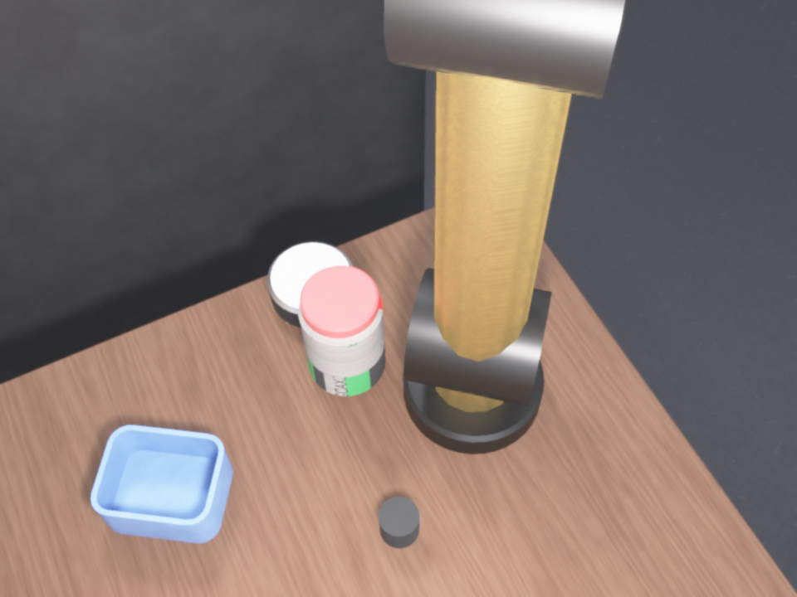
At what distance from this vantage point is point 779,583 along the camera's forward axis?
0.789m

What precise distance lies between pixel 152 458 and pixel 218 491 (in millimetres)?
88

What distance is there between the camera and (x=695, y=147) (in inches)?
72.94

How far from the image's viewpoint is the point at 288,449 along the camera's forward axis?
2.819ft

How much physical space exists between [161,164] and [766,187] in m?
1.219

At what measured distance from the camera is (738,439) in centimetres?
152.3

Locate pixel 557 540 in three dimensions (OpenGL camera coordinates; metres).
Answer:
(0.136, -0.208, -0.811)

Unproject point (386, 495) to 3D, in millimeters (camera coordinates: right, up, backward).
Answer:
(-11, -174, -835)

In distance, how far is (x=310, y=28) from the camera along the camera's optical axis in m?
0.997

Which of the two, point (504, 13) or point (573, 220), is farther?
point (573, 220)

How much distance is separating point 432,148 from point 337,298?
1107 millimetres

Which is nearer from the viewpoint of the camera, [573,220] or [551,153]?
[551,153]

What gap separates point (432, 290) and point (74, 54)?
0.418 m

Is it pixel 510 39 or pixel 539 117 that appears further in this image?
pixel 539 117

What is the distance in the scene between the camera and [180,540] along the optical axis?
2.667 ft

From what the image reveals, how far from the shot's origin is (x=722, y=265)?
1.703 m

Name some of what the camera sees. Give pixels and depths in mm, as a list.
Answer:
- tray (163, 483): 840 mm
- cylinder (398, 522): 788 mm

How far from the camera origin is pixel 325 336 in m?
0.795
